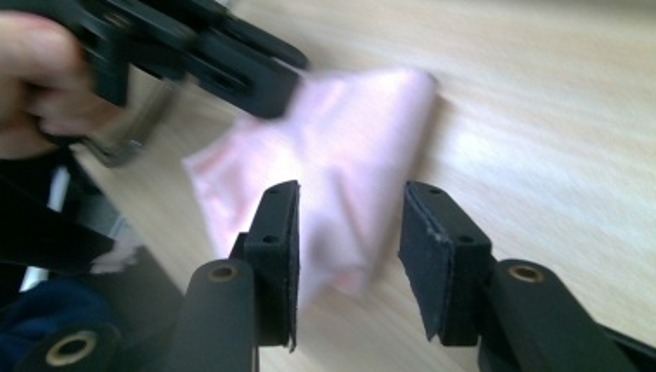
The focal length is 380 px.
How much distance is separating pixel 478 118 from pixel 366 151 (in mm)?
41

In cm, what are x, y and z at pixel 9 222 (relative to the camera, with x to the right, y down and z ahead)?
(-34.9, 4.0, 39.9)

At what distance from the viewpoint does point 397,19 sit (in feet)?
0.538

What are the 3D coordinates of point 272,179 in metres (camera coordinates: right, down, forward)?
(-0.024, -0.003, 0.162)

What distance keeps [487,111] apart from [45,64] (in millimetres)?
158

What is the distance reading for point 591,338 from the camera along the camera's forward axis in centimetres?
5.3

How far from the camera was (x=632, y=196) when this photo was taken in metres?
0.104

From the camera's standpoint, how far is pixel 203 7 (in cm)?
16.6

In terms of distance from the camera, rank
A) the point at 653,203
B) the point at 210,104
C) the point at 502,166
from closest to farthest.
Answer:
the point at 653,203 → the point at 502,166 → the point at 210,104

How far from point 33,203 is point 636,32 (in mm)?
535

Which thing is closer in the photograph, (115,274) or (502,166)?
(502,166)

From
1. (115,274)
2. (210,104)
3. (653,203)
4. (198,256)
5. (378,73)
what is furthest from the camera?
(115,274)

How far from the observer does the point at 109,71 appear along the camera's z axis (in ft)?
0.445

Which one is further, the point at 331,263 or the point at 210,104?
the point at 210,104

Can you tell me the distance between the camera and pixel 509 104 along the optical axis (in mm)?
128

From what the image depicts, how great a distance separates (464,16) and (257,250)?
12.8 cm

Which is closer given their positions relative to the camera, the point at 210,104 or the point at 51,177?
the point at 210,104

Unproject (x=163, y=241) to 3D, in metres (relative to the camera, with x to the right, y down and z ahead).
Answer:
(-0.088, 0.030, 0.199)

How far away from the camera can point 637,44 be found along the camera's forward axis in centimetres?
11.4

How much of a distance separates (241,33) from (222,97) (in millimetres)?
31

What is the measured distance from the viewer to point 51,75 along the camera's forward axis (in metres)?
0.140

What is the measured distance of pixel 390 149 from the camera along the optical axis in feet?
0.442

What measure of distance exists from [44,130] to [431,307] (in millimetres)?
195
